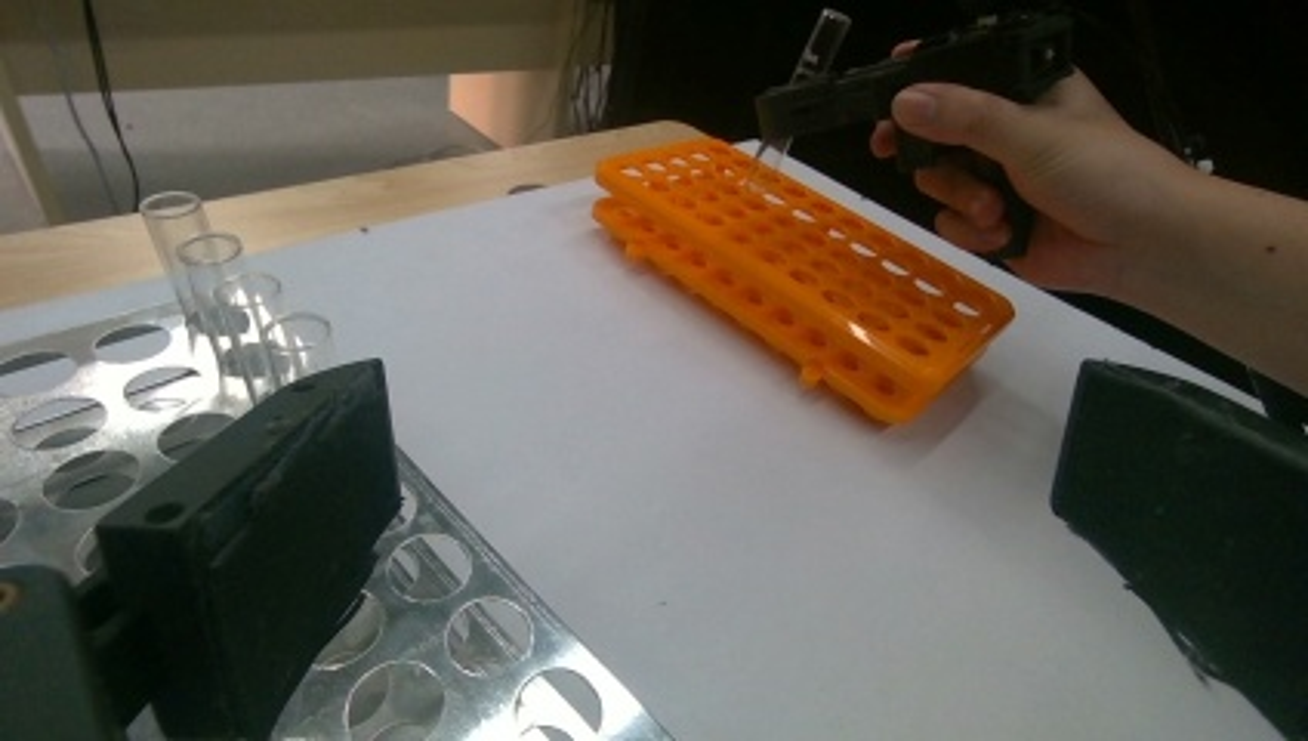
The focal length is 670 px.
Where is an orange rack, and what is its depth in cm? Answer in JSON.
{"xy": [865, 310], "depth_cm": 34.7}
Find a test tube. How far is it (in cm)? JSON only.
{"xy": [174, 217], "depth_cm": 18.4}
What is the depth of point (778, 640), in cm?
24.8
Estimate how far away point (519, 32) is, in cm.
165.4
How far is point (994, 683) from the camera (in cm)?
25.1
